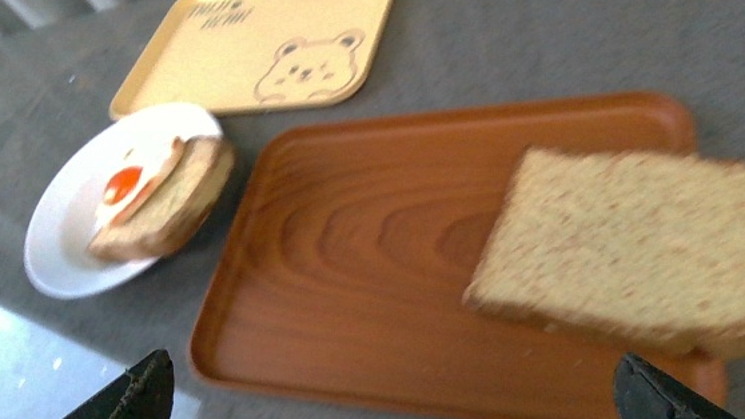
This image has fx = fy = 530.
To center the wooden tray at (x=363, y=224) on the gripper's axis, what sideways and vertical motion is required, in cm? right 0.1cm, down 10.5cm
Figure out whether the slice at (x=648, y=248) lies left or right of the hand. right
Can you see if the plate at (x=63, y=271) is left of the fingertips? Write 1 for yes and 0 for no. 1
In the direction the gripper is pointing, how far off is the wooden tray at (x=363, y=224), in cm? 25.8cm
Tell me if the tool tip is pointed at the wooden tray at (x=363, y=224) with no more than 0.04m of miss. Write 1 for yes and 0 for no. 0
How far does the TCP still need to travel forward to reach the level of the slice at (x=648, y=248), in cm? 15.8cm
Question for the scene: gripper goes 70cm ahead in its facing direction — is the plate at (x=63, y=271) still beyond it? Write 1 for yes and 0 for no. 0
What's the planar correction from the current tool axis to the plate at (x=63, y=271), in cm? left 24.7cm, down 16.7cm
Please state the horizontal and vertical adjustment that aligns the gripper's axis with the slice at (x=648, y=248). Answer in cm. right 14.3cm, down 6.6cm
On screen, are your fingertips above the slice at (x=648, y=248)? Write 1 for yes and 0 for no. 0
